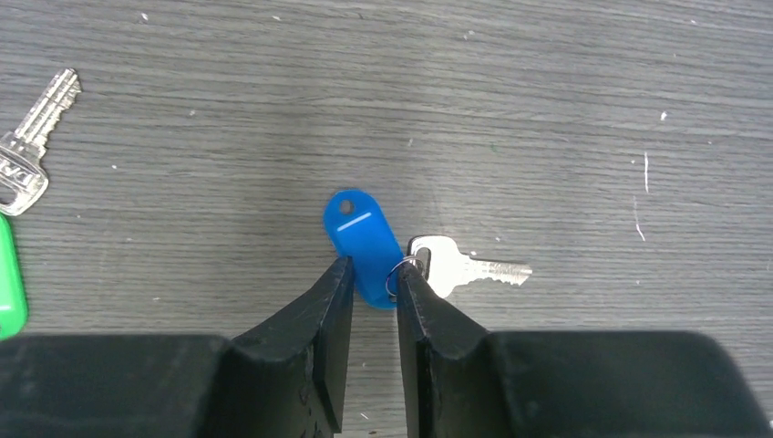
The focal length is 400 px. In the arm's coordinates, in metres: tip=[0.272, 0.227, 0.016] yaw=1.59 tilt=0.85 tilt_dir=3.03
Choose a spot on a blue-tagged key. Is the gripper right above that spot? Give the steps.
Blue-tagged key: pixel (358, 228)
Where the gripper would land: (373, 271)
Offset right in the picture ≈ -0.007 m
Offset up in the picture ≈ 0.016 m
Picture right, in the arm's axes = (cos(yaw), sin(yaw)) = (cos(1.59), sin(1.59)) = (-0.019, 1.000)
Picture up, in the arm's axes = (-sin(yaw), cos(yaw)) = (-1.000, -0.019)
Move = offset right × picture right + offset up × picture up = -0.007 × (-0.019, 1.000) + 0.016 × (-1.000, -0.019) = (-0.016, -0.007) m
Goal = tip + move = (0.272, 0.227) + (-0.016, -0.007) = (0.256, 0.220) m
Length of the move = √((-0.016)² + (-0.007)²) = 0.017 m
Lined up (within 0.02 m)? 0.017 < 0.02, so yes
